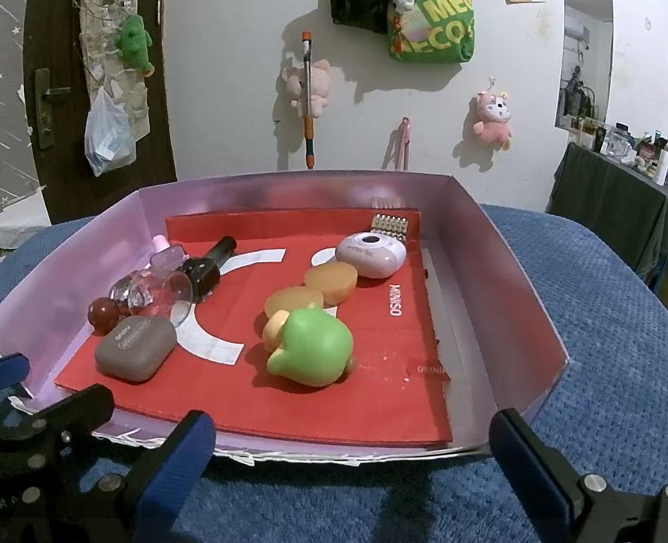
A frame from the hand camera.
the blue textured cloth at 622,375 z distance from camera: 16cm
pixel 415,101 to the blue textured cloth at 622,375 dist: 134cm
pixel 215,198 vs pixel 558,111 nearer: pixel 215,198
